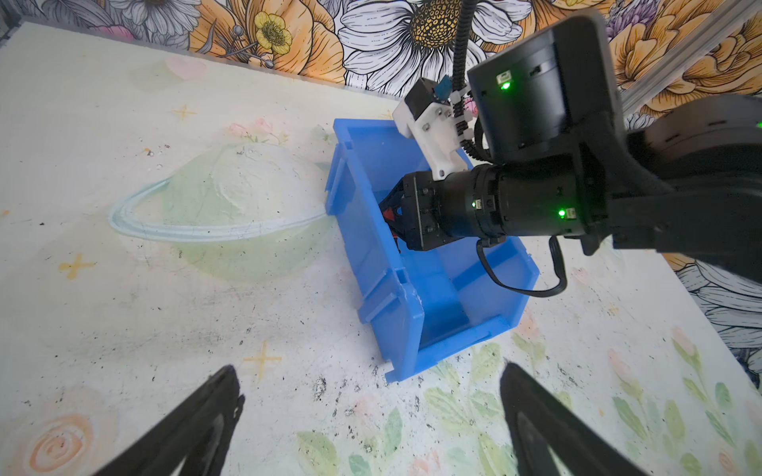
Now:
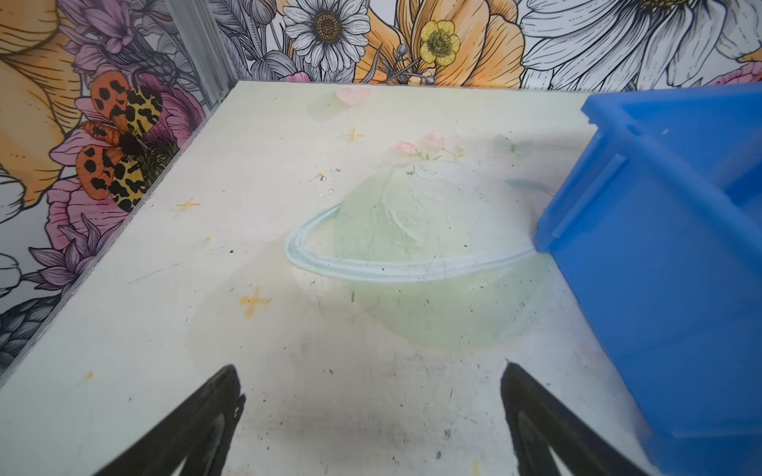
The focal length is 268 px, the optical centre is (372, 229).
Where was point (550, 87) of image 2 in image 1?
[367, 88]
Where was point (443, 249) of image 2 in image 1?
[261, 215]
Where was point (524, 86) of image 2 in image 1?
[348, 84]
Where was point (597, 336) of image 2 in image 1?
[350, 263]
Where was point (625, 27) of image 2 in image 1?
[407, 55]
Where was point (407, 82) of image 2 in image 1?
[248, 61]
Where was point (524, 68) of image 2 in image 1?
[346, 69]
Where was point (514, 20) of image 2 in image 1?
[333, 30]
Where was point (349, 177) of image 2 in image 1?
[179, 153]
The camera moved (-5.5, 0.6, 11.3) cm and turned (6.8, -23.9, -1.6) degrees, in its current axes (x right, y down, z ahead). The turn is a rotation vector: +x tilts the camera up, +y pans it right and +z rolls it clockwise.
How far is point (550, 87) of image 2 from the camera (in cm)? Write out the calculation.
Match in image 1: (367, 88)
Lens distortion: small, but non-square pixels can throw off triangulation
Depth by eye ≈ 42.8 cm
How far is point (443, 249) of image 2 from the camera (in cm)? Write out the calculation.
Match in image 1: (261, 215)
Lens distortion: small
Corrected for the turn = (261, 215) rotated by (-6.8, 23.9, 1.6) degrees = (379, 246)
Disparity in x = 379 − 443 = -64 px
Pixels from centre = 379 − 372 = 7 px
Depth = (focal length × move right − pixels from centre × move ahead) / disparity = (268 × (-5.5) − 7 × 11.3) / (-64) = (-1474 − 79.1) / (-64) = -1553.1 / (-64) = 24.3 cm
